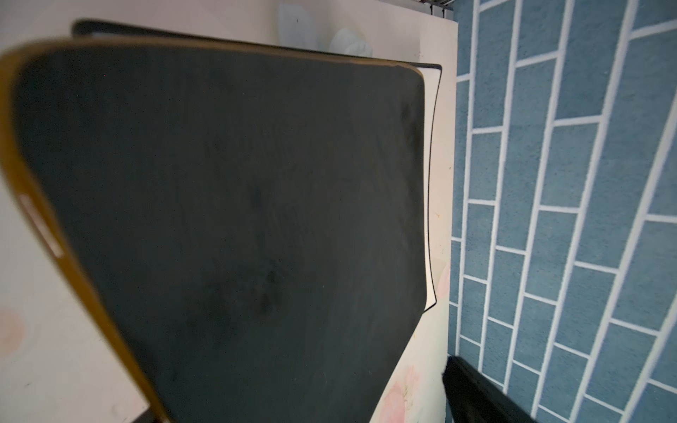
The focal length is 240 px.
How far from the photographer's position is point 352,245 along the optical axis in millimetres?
165

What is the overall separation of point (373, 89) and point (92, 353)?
201 millimetres

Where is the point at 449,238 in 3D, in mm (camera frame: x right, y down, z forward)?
(180, 11, 356)

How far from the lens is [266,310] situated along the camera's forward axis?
125 mm

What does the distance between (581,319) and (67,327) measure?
1.586ft

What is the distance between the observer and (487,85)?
29.1 centimetres

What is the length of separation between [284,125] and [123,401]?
14.4cm

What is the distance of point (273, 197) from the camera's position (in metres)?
0.114

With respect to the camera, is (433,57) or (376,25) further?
(433,57)

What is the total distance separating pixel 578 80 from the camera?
24.0cm

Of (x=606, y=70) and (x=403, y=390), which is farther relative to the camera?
(x=403, y=390)

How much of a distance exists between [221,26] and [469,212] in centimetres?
36.8

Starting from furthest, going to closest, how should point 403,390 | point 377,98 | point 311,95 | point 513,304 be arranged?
point 513,304 → point 403,390 → point 377,98 → point 311,95

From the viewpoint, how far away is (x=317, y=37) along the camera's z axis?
150mm

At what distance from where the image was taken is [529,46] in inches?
10.05

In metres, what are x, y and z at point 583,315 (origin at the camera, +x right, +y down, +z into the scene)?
(0.325, 0.099, 0.302)

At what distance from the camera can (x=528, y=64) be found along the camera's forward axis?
0.261m

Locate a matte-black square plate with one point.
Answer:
[238, 219]
